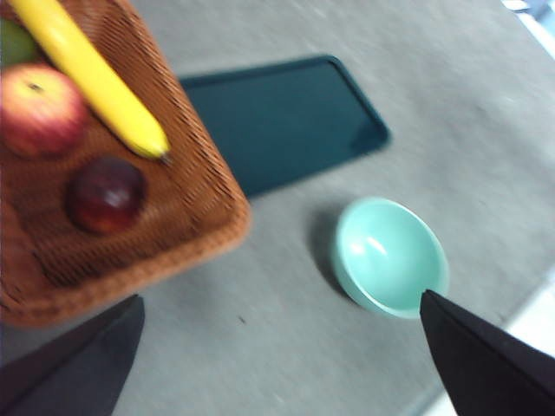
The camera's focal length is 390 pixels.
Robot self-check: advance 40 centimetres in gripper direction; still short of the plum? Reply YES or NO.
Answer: NO
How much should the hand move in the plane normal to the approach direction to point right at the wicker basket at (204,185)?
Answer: left by 7.5 centimetres, down by 3.6 centimetres
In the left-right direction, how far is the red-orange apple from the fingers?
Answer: left by 18.8 centimetres
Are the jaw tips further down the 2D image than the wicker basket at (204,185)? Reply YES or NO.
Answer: YES
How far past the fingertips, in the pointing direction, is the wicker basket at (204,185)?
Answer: around 24.2 centimetres
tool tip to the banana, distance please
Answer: around 32.5 centimetres
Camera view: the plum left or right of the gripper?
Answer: left
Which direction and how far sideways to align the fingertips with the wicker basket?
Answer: left by 7.5 centimetres
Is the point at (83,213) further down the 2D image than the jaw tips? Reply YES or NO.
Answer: NO
